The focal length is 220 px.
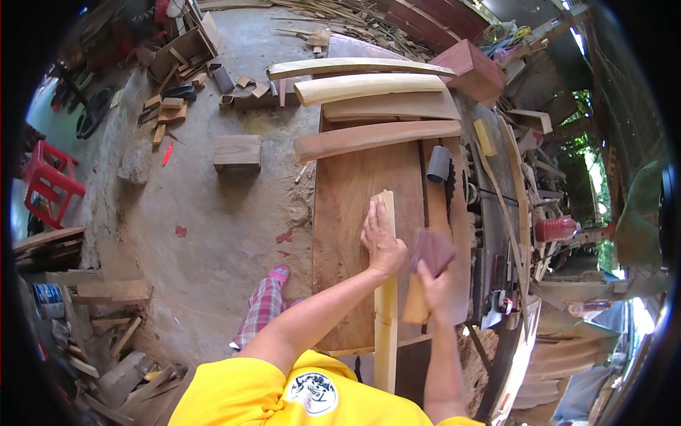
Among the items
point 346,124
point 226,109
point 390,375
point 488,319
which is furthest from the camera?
point 226,109

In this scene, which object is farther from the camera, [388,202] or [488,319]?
[488,319]

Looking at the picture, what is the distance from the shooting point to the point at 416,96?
587 mm

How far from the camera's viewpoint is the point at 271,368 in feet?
0.600

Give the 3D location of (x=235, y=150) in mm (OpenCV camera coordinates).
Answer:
(-613, -381, 1067)

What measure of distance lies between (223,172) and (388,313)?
1236mm

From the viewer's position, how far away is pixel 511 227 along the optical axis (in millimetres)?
741

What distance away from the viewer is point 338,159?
485 mm

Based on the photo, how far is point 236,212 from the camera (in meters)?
1.184

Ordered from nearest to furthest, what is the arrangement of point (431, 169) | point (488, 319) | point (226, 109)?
point (431, 169) → point (488, 319) → point (226, 109)

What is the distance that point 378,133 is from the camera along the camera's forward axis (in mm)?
497

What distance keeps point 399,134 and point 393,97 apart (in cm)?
13.0

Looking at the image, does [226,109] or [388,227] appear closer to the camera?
[388,227]

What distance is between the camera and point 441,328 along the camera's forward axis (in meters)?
0.346

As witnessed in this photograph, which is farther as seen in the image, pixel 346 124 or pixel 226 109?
pixel 226 109

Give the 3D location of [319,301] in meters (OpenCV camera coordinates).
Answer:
(-0.039, 0.128, 0.316)

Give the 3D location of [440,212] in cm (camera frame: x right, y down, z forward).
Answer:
(26.9, -1.7, 57.5)

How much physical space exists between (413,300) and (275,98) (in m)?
1.511

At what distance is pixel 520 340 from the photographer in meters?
0.970

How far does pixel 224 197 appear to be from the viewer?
1165 mm

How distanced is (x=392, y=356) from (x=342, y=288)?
0.703 ft

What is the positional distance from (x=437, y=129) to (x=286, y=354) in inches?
26.73

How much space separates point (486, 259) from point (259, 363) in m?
0.842
